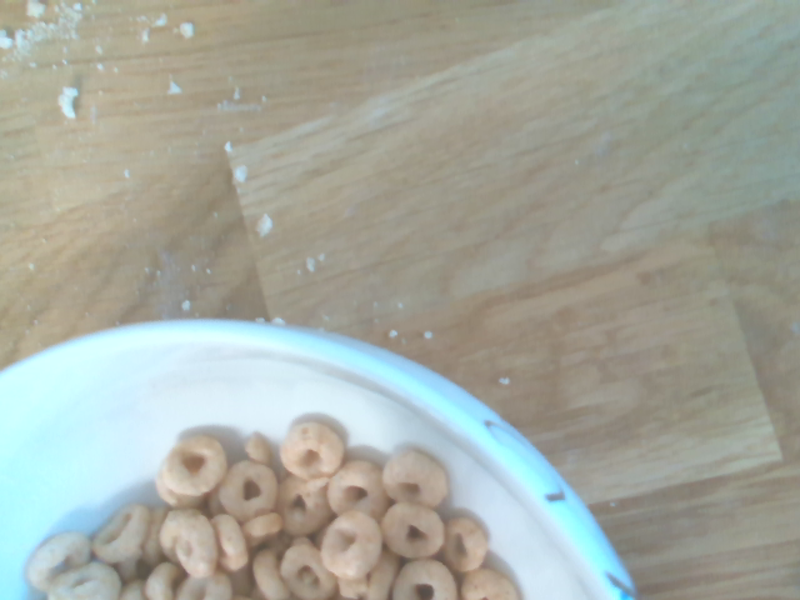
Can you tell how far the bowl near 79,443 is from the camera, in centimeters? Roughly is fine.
Approximately 16 centimeters.
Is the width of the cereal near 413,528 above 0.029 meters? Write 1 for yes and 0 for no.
0
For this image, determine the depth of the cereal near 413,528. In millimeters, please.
Approximately 152 millimeters.
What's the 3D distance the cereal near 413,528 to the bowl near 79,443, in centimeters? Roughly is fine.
Approximately 7 centimeters.
